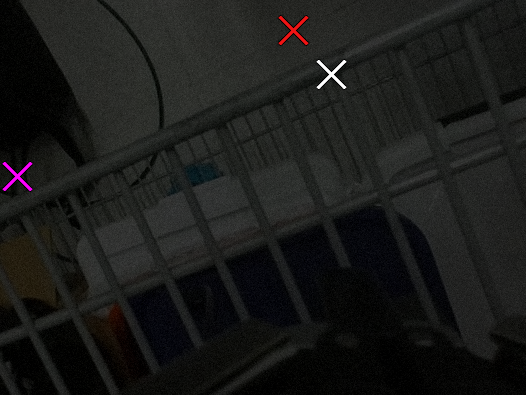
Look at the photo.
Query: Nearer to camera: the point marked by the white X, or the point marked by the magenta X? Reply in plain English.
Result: Pretty sure it's the point marked by the white X.
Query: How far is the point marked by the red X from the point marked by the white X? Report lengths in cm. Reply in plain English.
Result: 72.8cm or so.
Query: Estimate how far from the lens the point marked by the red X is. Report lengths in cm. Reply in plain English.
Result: Somewhere near 90.5cm.
